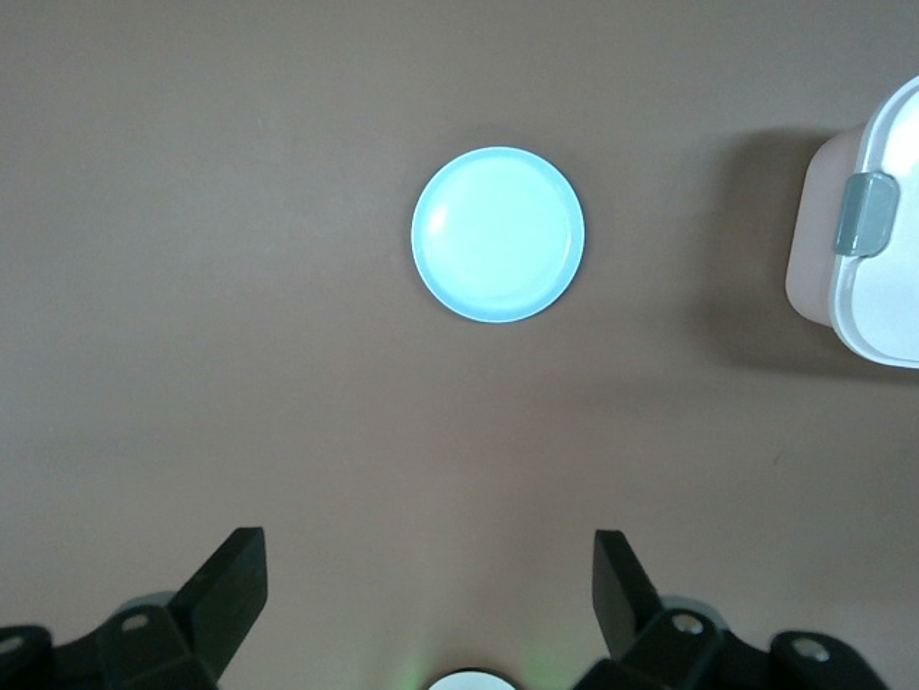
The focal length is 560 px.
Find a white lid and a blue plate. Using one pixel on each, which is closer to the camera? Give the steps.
White lid: pixel (876, 279), depth ≈ 45.3 cm
Blue plate: pixel (498, 219), depth ≈ 60.9 cm
Comparison: 45.3 < 60.9
Closer: white lid
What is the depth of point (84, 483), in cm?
70.5
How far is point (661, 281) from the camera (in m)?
0.615
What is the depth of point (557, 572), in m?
0.687
